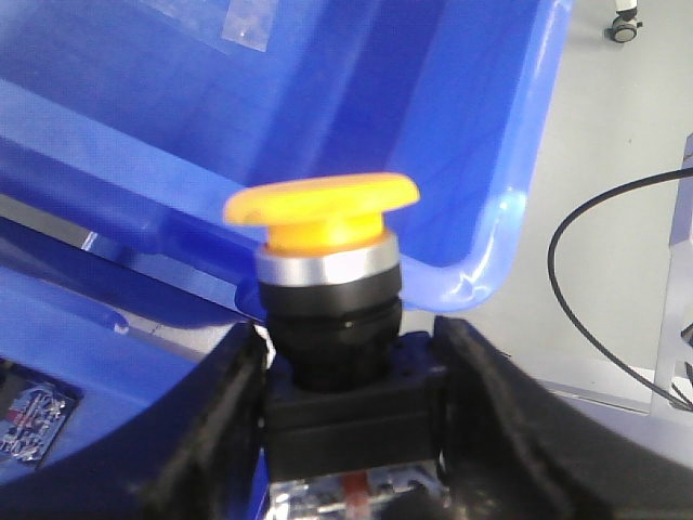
(1) Find a yellow mushroom-head button. Give the pixel, then the depth in mm.
Solution: (323, 205), 92 mm
(2) Where in the image can you see the caster wheel?
Solution: (626, 24)
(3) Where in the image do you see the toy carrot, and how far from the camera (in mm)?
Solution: no toy carrot in this image
